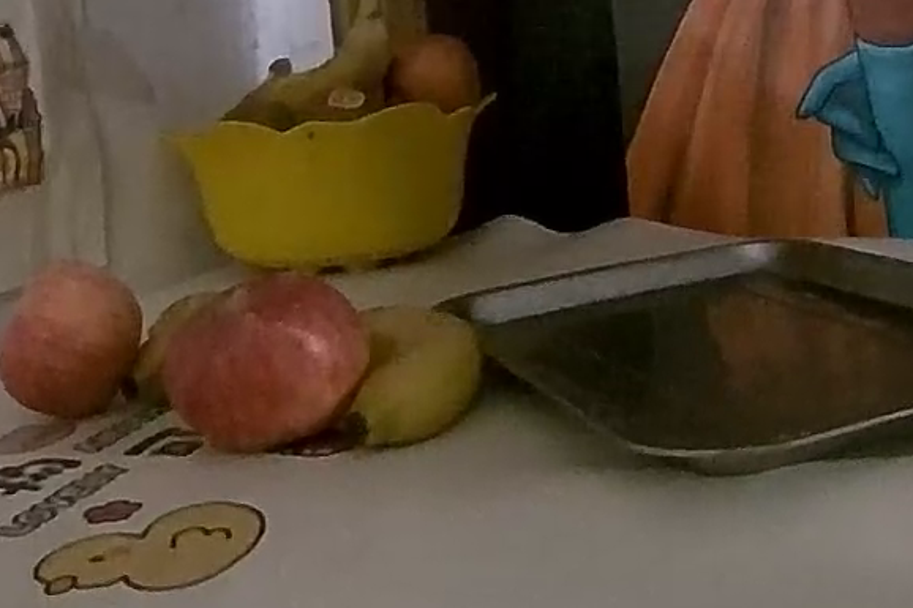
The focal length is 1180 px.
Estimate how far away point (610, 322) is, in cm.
53.6
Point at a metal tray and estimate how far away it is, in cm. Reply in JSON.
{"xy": [765, 389], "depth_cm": 40.4}
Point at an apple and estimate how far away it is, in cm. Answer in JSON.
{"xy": [266, 368], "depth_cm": 39.0}
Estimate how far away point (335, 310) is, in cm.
39.9
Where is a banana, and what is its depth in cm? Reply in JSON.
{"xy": [424, 375], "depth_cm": 40.6}
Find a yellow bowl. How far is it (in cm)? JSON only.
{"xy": [370, 190], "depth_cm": 70.8}
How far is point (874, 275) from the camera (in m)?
0.516
